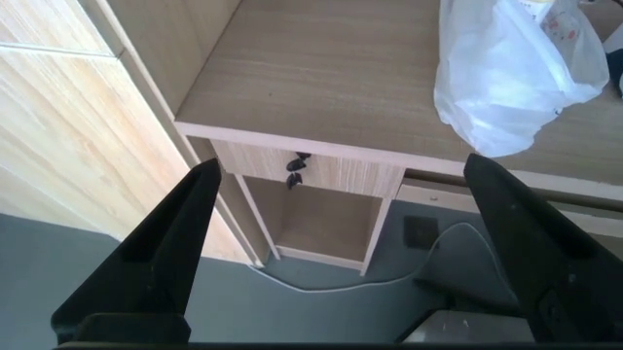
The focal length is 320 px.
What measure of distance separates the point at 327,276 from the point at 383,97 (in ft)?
2.419

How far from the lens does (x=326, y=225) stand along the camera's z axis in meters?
0.992

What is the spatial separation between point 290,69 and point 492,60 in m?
0.277

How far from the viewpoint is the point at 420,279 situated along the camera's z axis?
1019 mm

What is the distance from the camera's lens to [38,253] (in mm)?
1125

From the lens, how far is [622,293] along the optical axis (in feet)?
0.228

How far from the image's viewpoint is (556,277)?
80mm

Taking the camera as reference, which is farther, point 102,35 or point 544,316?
point 102,35

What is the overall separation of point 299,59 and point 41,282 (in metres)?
1.205

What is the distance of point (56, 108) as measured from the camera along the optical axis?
0.435 m

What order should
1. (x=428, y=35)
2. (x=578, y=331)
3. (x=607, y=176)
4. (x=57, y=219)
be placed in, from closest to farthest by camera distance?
(x=578, y=331) < (x=607, y=176) < (x=428, y=35) < (x=57, y=219)

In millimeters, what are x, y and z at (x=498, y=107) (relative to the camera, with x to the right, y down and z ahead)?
(195, -77, 325)

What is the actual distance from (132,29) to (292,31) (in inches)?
10.46

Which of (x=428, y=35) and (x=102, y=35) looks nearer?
(x=102, y=35)

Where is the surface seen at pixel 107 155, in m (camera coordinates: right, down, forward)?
(-0.345, -0.044, 0.529)

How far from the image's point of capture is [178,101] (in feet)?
1.466

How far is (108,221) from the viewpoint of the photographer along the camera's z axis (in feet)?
2.842

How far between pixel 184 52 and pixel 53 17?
0.512 feet

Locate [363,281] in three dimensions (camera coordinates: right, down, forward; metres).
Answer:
(0.169, 0.327, 1.027)

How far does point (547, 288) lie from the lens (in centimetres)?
8.4

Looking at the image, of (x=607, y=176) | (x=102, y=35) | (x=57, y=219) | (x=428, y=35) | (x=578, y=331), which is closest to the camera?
(x=578, y=331)

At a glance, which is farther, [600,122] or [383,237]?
[383,237]

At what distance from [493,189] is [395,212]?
3.481 ft
